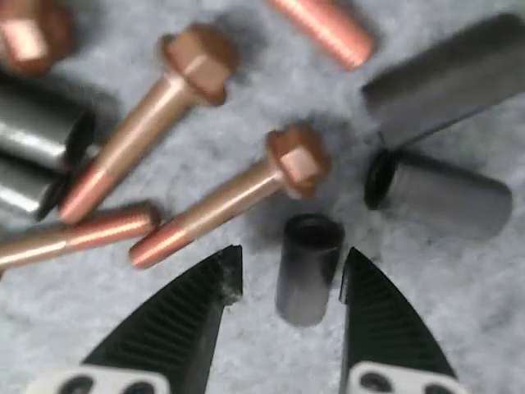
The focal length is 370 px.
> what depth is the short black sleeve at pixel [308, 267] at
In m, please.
The depth is 0.112 m.
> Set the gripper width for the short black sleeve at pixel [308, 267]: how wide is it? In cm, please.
Just about 1.8 cm.
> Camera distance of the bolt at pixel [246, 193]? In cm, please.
10.4 cm.
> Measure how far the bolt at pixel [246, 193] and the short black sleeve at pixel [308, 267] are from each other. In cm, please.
3.0 cm or so.
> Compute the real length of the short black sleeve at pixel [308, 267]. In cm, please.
I'd say 3.8 cm.
